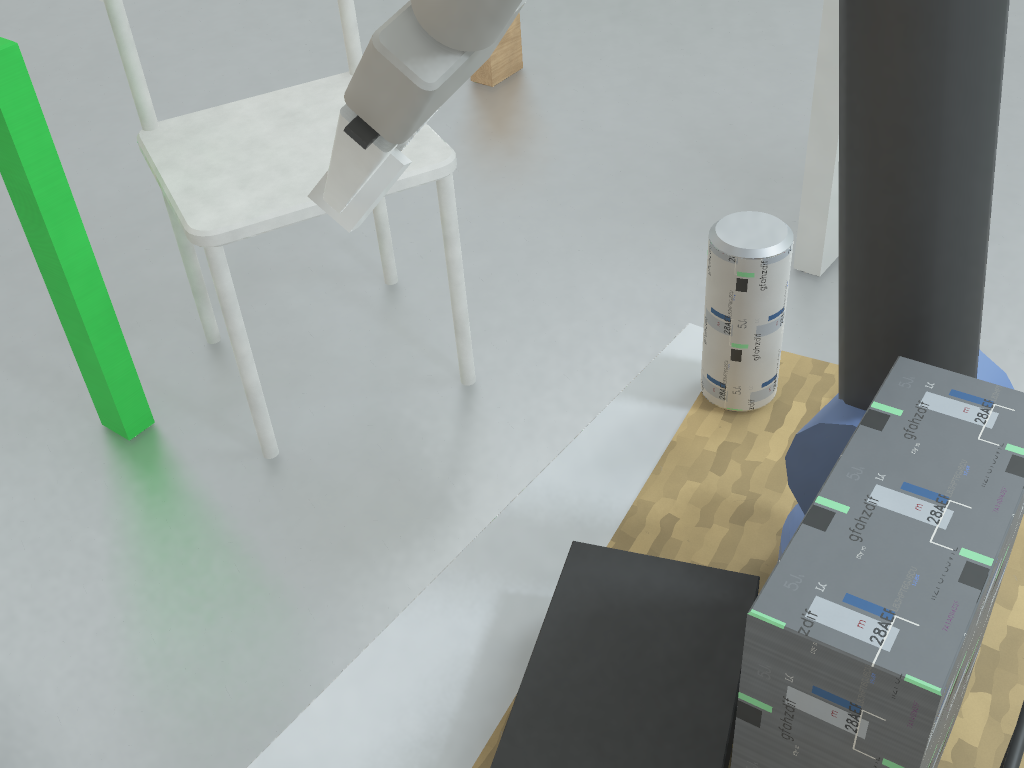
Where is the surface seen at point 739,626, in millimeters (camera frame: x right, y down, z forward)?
(117, 125, 575)

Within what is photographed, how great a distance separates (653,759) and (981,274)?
0.267m

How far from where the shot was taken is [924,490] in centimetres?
41.7

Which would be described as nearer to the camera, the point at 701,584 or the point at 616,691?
the point at 616,691

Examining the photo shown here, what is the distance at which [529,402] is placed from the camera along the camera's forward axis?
200.2cm

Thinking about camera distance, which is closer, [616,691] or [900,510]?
[900,510]

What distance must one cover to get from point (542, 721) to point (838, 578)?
20.5cm

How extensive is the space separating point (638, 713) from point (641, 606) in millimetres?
65

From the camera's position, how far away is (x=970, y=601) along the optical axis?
0.377 meters

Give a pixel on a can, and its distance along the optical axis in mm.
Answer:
[745, 309], 715 mm

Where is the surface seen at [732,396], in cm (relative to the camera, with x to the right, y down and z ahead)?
(15.1, 0.9, 76.3)

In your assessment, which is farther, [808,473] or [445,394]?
[445,394]

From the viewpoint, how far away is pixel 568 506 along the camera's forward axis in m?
0.720

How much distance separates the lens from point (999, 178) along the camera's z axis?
2481mm

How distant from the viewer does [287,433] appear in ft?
6.497

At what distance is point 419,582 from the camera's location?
1.697 m

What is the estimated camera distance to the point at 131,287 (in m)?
2.375

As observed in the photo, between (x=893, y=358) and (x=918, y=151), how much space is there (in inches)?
4.05
